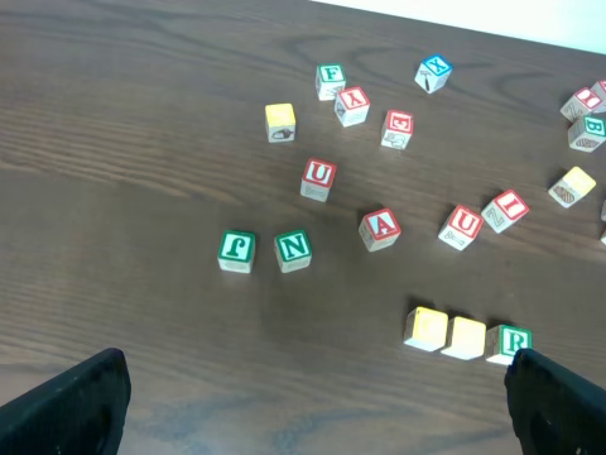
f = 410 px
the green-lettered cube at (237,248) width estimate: 3.2cm.
